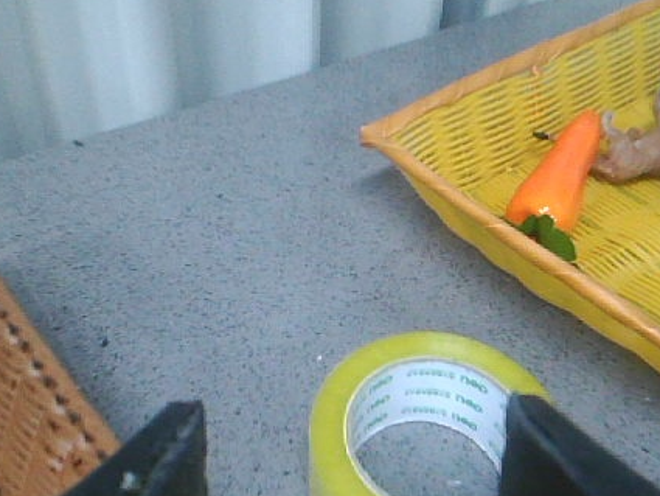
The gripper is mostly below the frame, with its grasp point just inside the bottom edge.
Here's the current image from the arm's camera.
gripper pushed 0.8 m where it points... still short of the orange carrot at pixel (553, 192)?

No

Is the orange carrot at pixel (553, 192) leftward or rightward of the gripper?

Easy: right.

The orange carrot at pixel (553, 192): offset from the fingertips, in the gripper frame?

It's 0.122 m right, 0.042 m down and 0.335 m forward in the gripper's frame.

